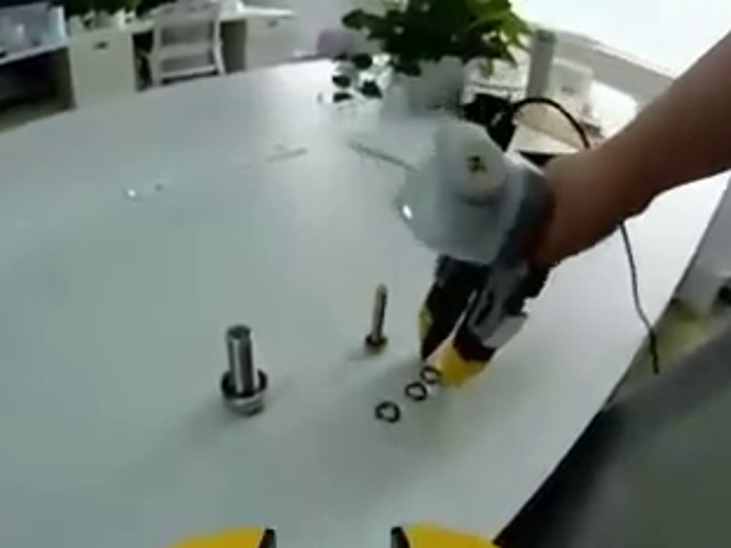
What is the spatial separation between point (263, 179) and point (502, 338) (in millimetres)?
466

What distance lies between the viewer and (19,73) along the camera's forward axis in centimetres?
386.4

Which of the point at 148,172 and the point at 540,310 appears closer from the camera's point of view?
the point at 540,310

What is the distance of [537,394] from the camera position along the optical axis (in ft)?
1.296

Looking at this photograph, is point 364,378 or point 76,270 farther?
point 76,270

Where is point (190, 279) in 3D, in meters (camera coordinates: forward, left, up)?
(0.481, 0.176, -0.005)

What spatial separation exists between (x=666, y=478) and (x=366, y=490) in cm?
20.8

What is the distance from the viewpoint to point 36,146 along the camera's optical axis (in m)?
0.797

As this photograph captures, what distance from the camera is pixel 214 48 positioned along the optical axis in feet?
9.931

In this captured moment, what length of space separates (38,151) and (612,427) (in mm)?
993

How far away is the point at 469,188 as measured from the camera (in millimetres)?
257

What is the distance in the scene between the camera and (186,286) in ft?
1.539

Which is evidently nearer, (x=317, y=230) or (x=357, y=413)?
(x=357, y=413)

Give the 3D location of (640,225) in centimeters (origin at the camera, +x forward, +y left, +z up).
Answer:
(70.7, -44.2, 8.3)

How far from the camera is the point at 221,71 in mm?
3153

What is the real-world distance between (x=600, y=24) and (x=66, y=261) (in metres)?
2.707

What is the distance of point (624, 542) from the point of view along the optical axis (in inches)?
10.00
